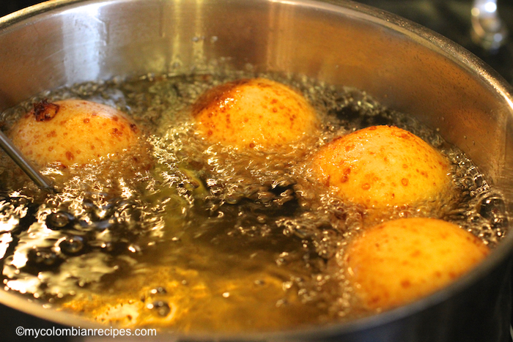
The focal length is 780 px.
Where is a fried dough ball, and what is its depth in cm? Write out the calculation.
Location: (409, 259)
Edges: (349, 274), (484, 243)
Span in the image = √((484 - 349)² + (274 - 243)²) = 139 px
Physical span ≈ 5.6 cm
Distance = focal length × physical span / span in the image = 780 × 5.6 / 139 = 31.4 cm
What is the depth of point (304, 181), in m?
0.40
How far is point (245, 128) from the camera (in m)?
0.41
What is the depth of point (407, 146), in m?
0.38
